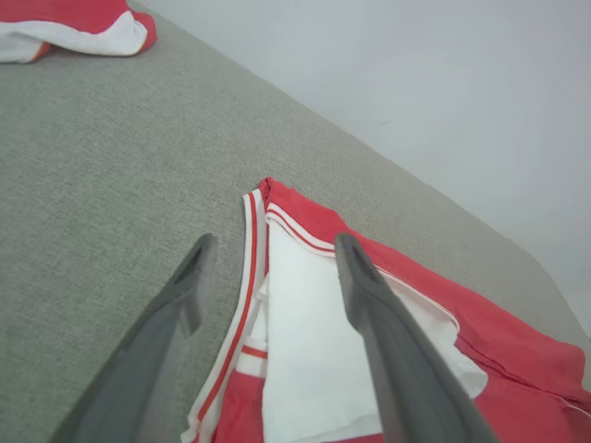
**Question:** How much larger is the depth of pixel <149, 42> than that of the white sleeve at <309, 333> in inches?
**Answer:** Around 3.9 in

**Question:** Which of pixel <542, 99> and pixel <468, 282> is at the front, depth-wise?
**Answer:** Pixel <468, 282>

**Question:** What distance is pixel <176, 147> from the camera at in inches?
**Answer:** Around 8.6 in

